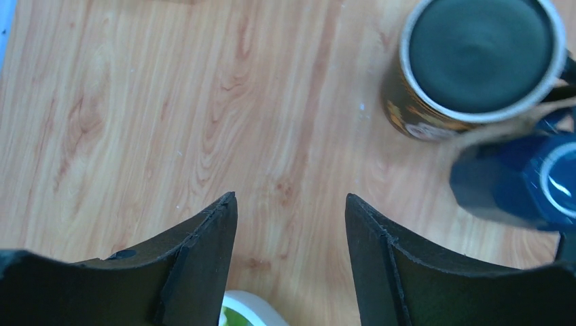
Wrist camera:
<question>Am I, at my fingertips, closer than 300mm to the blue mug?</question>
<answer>Yes.</answer>
